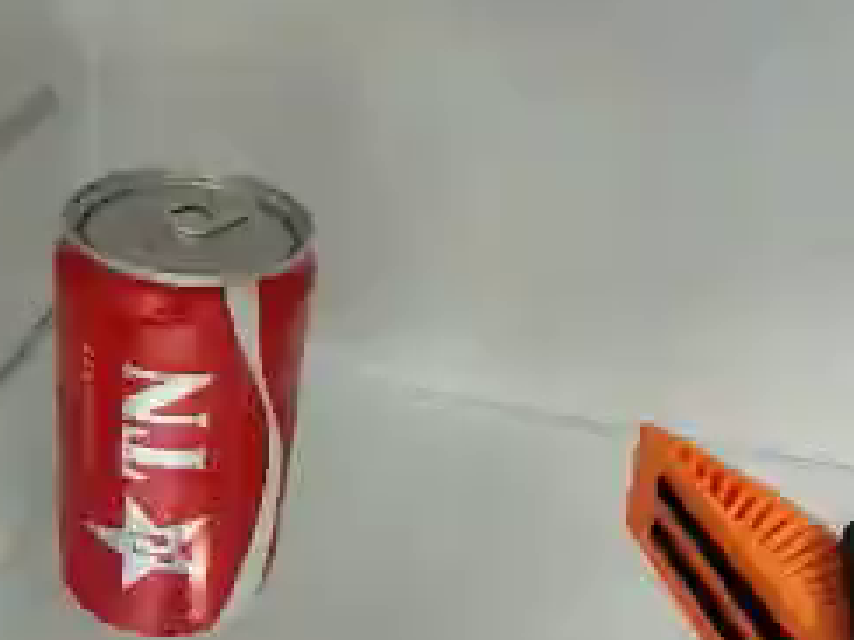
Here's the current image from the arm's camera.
The red can seen at (x=183, y=403) has a width of 5 centimeters.
The photo places the red can seen at (x=183, y=403) at a depth of 17 centimeters.
The true length of the red can seen at (x=183, y=403), not its pixel size, is 11 centimeters.
